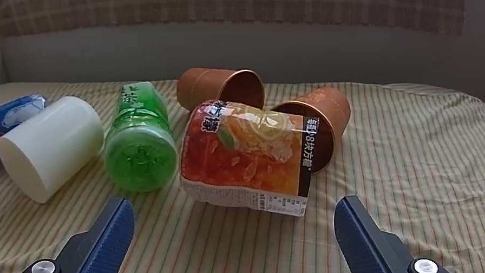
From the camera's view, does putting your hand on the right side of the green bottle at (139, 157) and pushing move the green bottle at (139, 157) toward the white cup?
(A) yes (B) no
A
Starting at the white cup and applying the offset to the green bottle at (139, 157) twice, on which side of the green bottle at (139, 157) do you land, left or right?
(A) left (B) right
B
